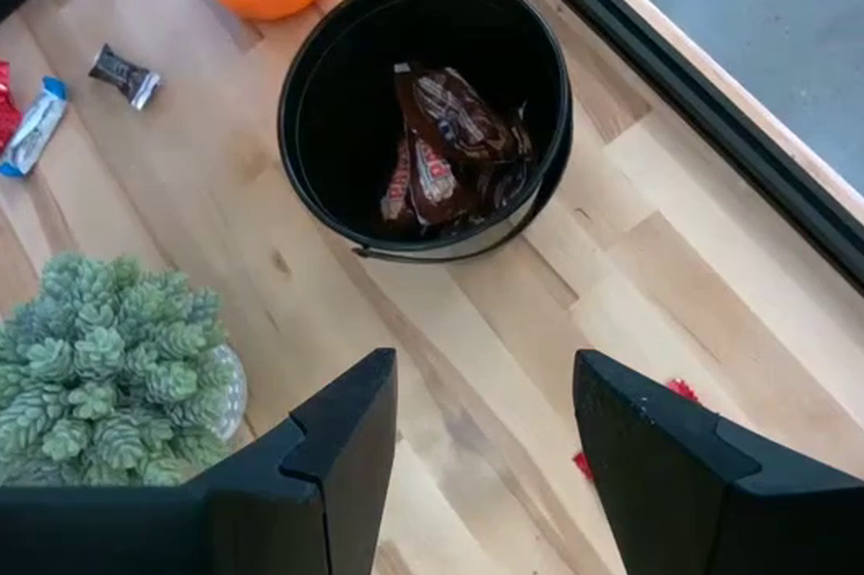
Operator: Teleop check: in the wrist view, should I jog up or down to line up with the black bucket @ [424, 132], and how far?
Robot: up 1.3in
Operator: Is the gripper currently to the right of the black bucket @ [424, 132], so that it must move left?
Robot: yes
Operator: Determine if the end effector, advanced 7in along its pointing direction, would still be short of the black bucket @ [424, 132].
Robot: yes
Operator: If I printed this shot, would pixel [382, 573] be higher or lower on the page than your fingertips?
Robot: lower
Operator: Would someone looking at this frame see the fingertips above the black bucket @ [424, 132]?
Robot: no
